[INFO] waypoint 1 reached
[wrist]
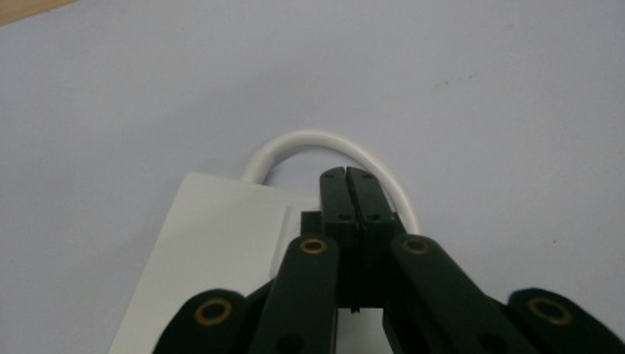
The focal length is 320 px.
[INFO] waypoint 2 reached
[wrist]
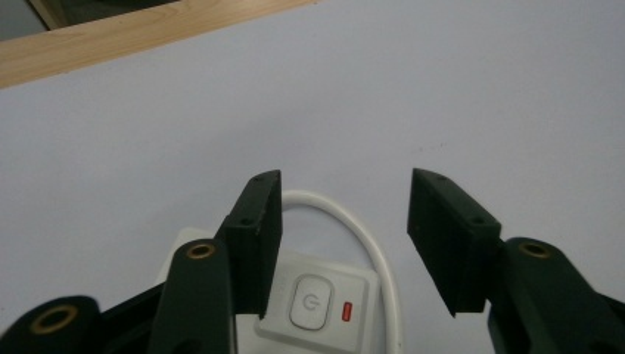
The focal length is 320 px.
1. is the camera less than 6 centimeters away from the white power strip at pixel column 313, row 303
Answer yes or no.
no
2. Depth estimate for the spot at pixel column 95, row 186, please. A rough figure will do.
17 centimeters
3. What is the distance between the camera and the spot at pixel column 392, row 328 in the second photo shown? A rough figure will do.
13 centimeters
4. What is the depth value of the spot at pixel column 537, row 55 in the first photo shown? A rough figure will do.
18 centimeters
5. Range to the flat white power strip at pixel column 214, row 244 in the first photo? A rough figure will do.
11 centimeters
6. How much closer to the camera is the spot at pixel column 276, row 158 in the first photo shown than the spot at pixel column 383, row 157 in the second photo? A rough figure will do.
4 centimeters
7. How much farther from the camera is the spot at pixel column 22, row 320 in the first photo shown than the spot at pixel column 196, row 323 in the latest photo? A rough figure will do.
7 centimeters
